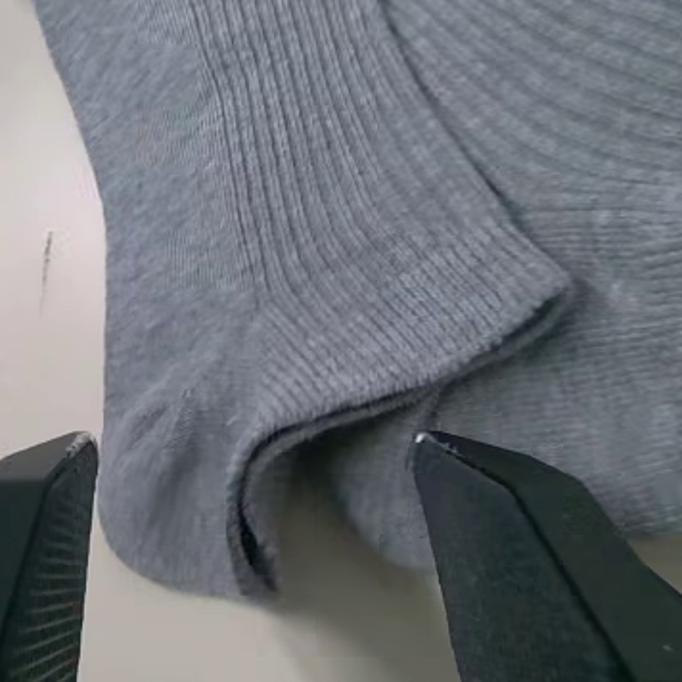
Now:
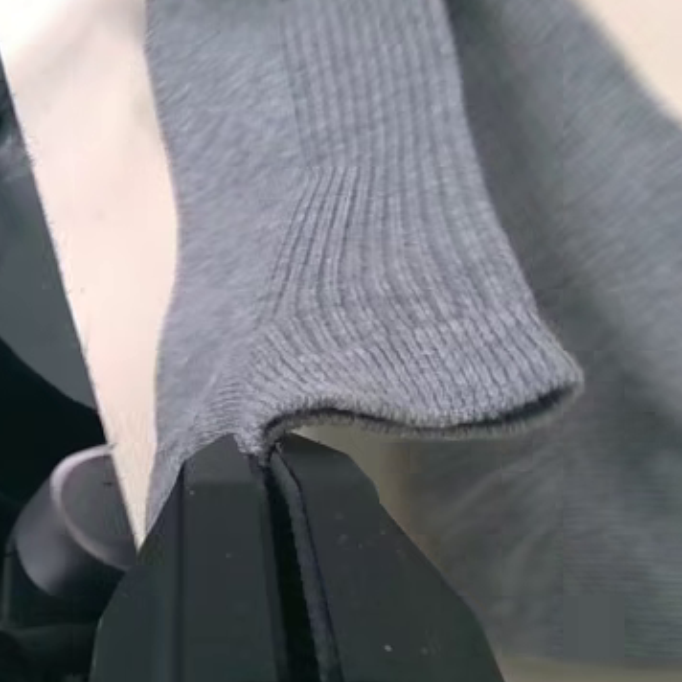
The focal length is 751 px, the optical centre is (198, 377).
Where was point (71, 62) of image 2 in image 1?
out of view
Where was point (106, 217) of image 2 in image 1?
out of view
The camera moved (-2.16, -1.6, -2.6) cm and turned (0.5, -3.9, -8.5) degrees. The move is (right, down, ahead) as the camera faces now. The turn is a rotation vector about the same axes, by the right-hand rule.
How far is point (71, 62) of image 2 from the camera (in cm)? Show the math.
Same point in image 1: out of view, so can't triangulate
Depth by eye ≈ 33.8 cm
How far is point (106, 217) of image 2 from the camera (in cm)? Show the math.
Same point in image 1: out of view, so can't triangulate
Depth by eye ≈ 27.3 cm
